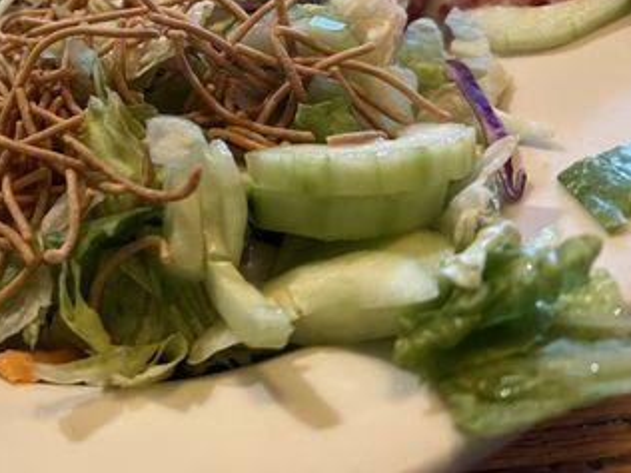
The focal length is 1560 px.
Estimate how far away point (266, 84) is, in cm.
34.4
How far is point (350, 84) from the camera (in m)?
0.338
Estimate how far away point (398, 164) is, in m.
0.309
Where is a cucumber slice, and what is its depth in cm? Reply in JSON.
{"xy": [366, 164], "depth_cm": 30.9}
